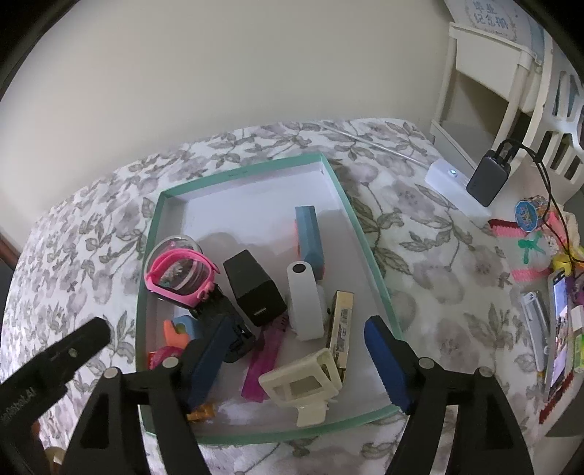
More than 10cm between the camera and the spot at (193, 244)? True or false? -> true
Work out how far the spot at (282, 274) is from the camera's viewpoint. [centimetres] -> I'd estimate 21.9cm.
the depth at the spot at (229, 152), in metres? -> About 0.345m.
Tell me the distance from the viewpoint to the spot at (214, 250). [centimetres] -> 24.0cm.
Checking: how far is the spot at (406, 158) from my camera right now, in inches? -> About 12.2in.
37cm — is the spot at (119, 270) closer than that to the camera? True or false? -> true
